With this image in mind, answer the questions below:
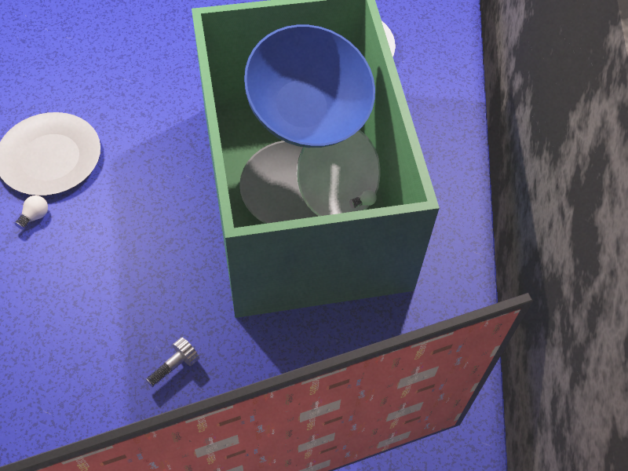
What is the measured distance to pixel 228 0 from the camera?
4.805 feet

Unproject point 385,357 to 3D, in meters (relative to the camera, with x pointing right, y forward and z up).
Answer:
(0.056, 0.641, -0.096)

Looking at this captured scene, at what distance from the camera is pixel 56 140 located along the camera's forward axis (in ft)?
4.225

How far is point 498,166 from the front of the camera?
54.63 inches

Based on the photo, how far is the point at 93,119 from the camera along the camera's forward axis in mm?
1316

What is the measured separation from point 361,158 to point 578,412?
0.491 m

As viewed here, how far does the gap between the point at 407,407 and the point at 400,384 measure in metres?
0.078

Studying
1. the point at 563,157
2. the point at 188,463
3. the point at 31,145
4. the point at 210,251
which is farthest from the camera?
the point at 31,145

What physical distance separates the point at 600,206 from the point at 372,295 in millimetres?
389

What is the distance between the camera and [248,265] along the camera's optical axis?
3.353 feet

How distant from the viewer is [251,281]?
3.475 feet

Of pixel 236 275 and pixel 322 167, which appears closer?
pixel 236 275

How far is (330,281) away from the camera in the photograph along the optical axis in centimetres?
110.0

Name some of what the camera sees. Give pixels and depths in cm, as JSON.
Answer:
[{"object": "bolt", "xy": [174, 361], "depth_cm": 107.9}, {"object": "bulb", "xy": [31, 211], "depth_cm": 119.0}]

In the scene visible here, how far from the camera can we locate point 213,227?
1.219m

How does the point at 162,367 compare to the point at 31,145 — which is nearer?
the point at 162,367

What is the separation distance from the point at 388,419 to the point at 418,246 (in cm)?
31.8

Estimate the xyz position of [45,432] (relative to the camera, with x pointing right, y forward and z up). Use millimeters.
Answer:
(-346, 1052, -255)
